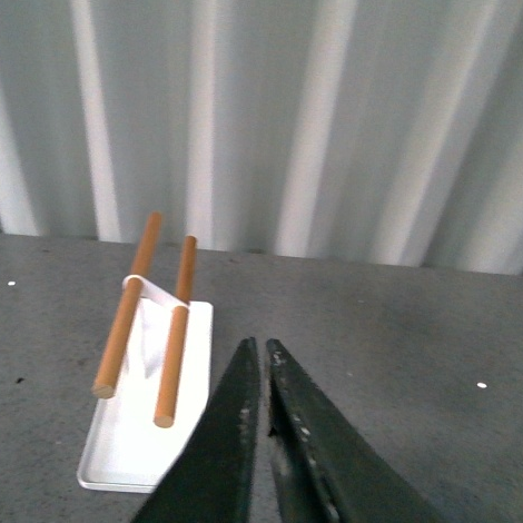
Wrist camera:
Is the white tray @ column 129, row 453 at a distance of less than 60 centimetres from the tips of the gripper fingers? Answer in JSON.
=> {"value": true}
